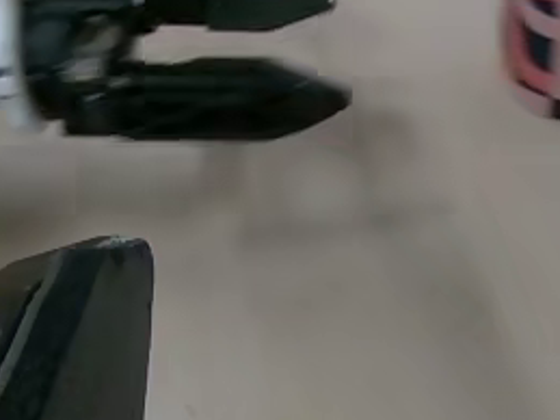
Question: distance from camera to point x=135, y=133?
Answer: The camera is 10.5 inches from point x=135, y=133.

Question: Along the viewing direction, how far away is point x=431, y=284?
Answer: 10.3 inches from the camera.

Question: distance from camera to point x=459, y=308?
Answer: 9.9 inches.

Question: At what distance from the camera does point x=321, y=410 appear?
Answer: The camera is 9.1 inches from point x=321, y=410.

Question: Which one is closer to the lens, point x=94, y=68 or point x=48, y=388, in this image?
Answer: Point x=48, y=388 is closer to the camera.

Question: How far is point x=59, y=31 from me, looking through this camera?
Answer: 10.6 inches or so.

